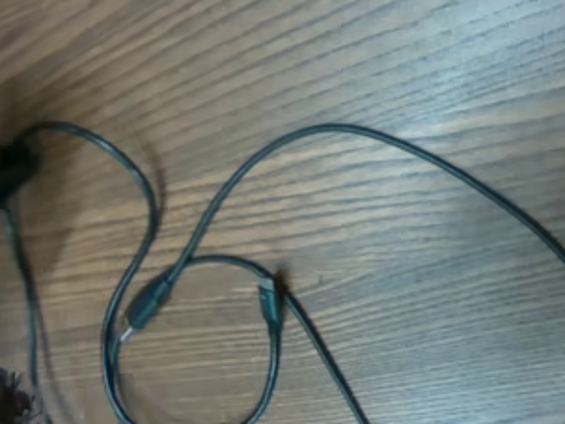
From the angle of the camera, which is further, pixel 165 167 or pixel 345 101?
pixel 165 167

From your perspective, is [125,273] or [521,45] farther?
[125,273]

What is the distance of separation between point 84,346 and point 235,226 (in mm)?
144

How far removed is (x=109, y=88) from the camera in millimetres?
366

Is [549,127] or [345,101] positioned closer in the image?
[549,127]

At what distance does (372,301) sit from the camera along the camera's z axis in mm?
330

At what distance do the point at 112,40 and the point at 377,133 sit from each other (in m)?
0.167

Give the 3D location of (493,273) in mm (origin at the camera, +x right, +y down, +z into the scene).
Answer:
(108, 31, 302)

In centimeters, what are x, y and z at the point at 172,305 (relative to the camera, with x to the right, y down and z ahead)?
(-6.6, 5.7, 38.1)

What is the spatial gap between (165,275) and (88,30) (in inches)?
5.98

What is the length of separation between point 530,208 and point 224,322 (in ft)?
0.616

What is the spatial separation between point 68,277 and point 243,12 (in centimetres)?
20.8

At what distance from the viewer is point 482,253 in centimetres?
30.2

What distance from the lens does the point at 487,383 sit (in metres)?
0.315

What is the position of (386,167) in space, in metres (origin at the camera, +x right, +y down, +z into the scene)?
(0.055, -0.023, 0.311)

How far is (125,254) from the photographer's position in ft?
1.269

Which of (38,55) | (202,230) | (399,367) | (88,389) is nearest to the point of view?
(399,367)

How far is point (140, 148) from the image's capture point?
0.366m

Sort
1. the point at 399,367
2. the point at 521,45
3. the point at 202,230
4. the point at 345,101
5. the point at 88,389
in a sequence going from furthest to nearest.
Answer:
the point at 88,389 → the point at 202,230 → the point at 399,367 → the point at 345,101 → the point at 521,45

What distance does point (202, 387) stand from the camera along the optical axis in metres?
0.386

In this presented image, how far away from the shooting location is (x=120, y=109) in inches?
14.40

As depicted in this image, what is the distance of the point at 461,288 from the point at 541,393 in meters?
0.068

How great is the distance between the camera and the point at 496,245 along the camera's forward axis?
29.8 cm
